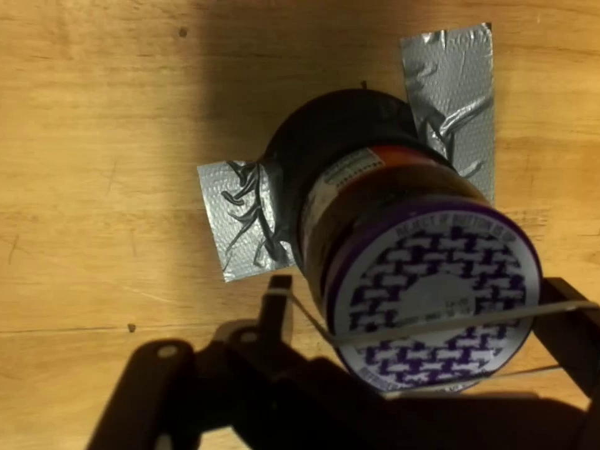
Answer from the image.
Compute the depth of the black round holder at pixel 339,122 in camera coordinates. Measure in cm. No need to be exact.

Around 22 centimetres.

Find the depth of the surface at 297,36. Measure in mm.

About 227 millimetres from the camera.

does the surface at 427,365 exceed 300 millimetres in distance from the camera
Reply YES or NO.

NO

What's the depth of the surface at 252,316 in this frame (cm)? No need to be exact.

Somewhere near 28 centimetres.

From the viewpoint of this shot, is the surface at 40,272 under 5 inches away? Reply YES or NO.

NO

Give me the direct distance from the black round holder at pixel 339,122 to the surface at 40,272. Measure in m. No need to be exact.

Approximately 0.18 metres.

